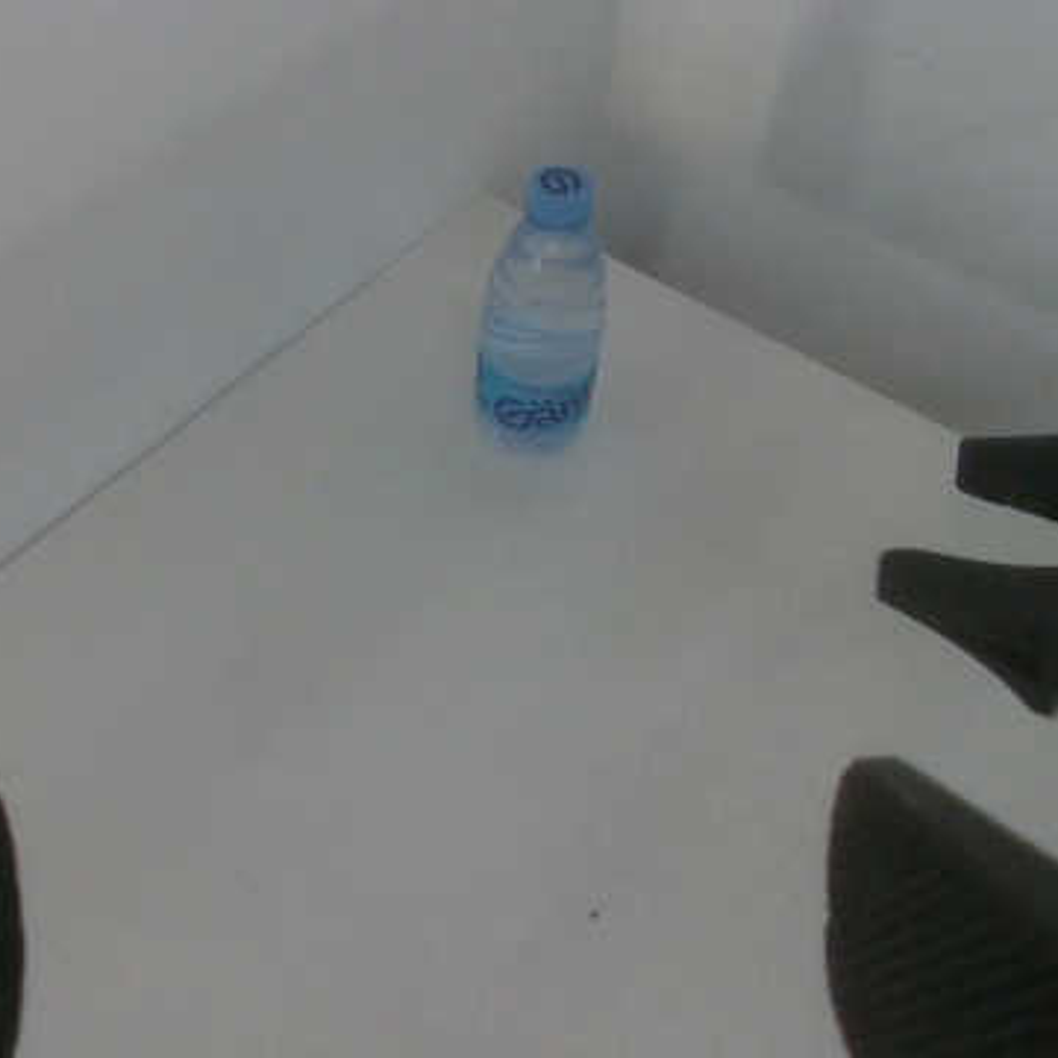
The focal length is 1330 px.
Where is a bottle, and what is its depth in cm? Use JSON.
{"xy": [542, 312], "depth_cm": 65.8}
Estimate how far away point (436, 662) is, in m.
0.657
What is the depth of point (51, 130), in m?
0.569
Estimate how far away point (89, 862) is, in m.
0.595
